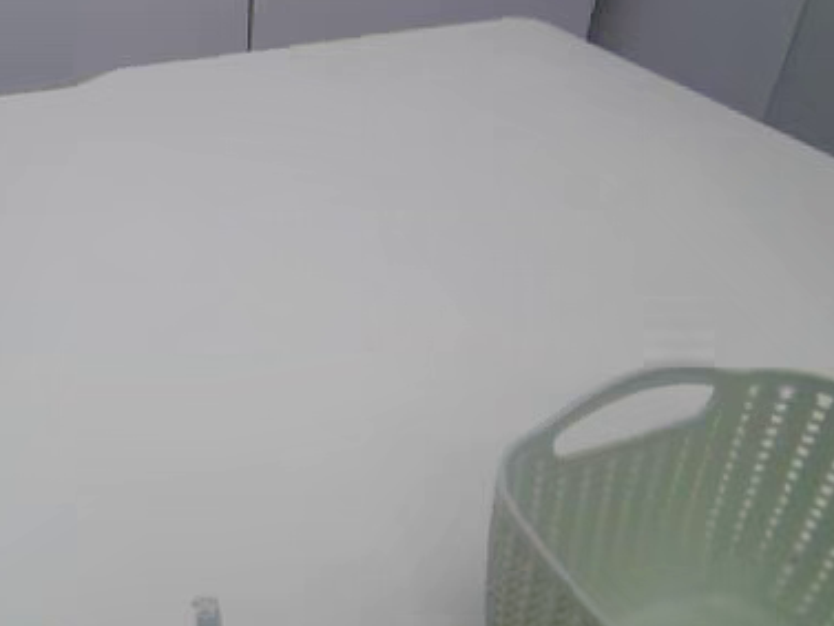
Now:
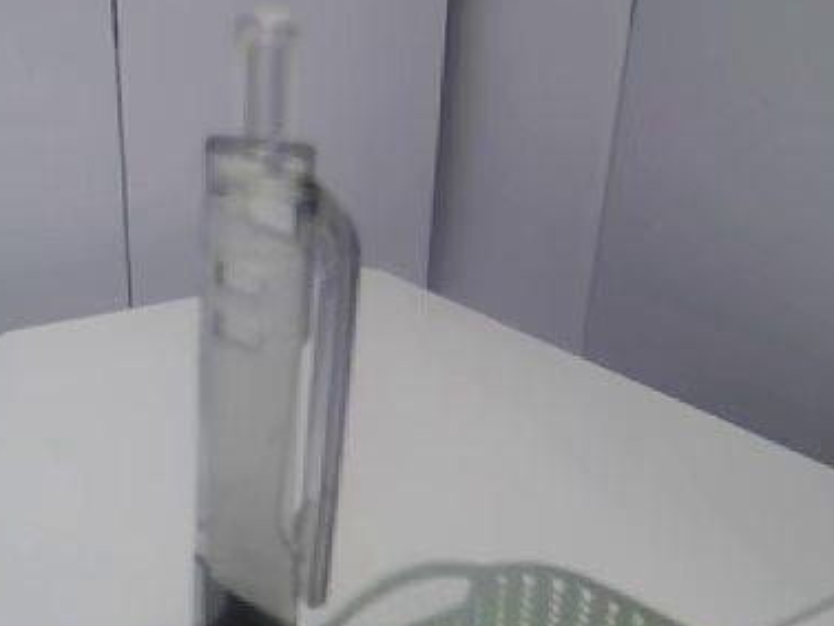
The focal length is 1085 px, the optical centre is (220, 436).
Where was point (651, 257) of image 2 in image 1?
out of view
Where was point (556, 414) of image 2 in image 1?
[754, 196]
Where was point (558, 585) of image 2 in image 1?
[824, 400]
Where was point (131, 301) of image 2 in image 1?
[248, 44]
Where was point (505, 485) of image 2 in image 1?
[697, 275]
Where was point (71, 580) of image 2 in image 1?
[196, 355]
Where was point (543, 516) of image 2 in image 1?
[743, 313]
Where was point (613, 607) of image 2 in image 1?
out of view
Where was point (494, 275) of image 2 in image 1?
[665, 33]
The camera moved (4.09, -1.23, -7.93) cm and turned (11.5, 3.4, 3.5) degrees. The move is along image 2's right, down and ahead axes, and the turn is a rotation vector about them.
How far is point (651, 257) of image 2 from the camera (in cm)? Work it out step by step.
Match in image 1: out of view, so can't triangulate
Depth ≈ 108.0 cm
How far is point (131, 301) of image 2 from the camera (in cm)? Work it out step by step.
Match in image 1: (248, 44)
Lens distortion: small
Without the rotation = (248, 44) rotated by (-11.5, -3.4, -3.5) degrees = (167, 277)
Disparity in x = 167 - 131 = 36 px
Pixels from centre = 167 - 220 = -53 px
Depth = (focal length × move right - pixels from centre × move ahead) / disparity = (1085 × 4.09 - (-53) × (-7.93)) / 36 = (4437.65 - 420.29) / 36 = 4017.36 / 36 = 111.6 cm
